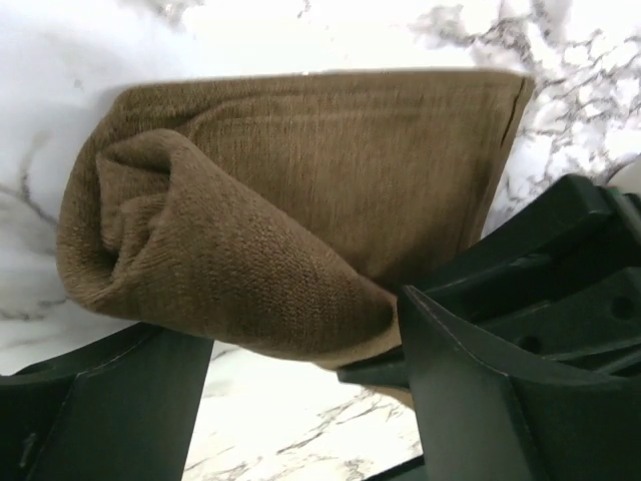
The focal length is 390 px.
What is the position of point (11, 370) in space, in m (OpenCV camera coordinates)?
(-0.100, 0.040, 0.124)

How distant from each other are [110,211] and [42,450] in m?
0.06

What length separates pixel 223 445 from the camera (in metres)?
0.20

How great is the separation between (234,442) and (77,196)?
0.490 feet

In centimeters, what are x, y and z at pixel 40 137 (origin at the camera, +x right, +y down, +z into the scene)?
(-7.4, -2.8, 10.2)

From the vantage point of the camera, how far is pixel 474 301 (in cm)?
17.9

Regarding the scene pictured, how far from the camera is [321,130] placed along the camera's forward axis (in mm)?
143

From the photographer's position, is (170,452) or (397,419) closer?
(170,452)

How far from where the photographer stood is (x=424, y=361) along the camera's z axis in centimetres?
11.4

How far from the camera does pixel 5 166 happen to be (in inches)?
3.96

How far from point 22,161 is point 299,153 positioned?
0.08 meters

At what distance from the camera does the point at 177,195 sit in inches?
3.78

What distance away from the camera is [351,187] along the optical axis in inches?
6.37

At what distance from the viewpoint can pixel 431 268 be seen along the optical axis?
0.22 meters

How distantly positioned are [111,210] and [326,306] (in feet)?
0.21

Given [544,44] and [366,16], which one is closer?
[366,16]

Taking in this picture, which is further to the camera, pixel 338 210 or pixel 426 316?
pixel 338 210

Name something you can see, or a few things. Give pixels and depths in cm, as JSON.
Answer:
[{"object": "thick roll", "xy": [201, 250], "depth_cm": 9.7}]
